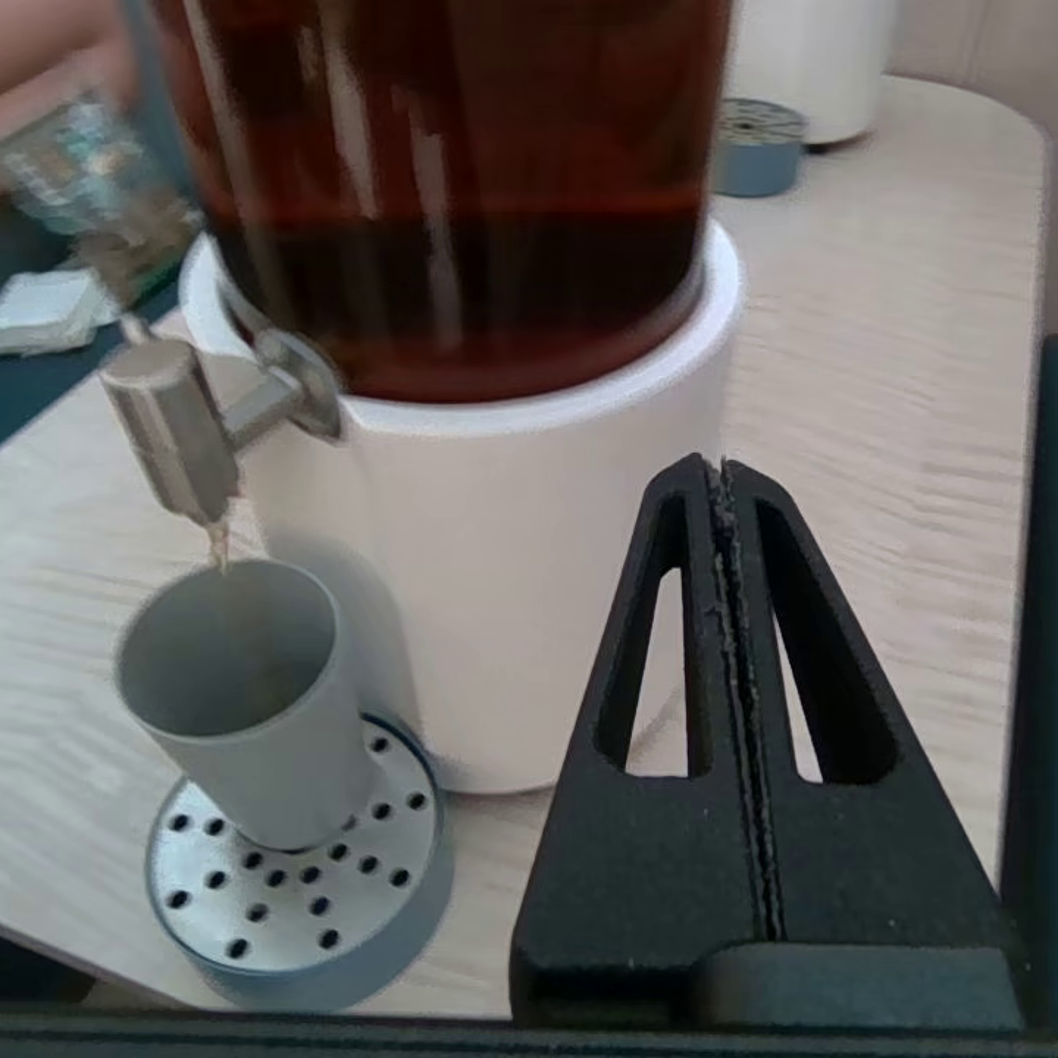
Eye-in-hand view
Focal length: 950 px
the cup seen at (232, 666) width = 0.071 m
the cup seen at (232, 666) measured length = 0.118 m
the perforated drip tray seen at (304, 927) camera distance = 0.371 m
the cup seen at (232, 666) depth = 0.375 m
